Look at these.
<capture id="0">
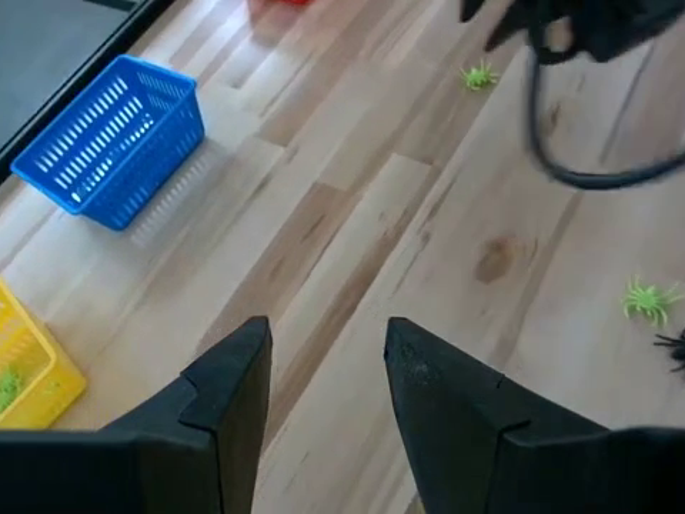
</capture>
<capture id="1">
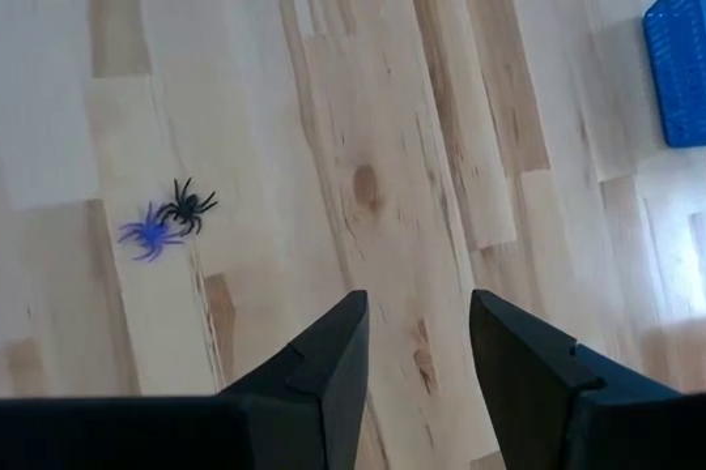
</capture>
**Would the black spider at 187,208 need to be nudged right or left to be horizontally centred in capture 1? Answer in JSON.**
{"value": "right"}

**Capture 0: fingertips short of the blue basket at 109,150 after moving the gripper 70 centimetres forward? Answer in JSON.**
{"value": false}

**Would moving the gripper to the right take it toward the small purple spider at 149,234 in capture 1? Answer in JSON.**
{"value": false}

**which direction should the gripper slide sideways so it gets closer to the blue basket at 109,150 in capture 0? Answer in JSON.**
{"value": "left"}

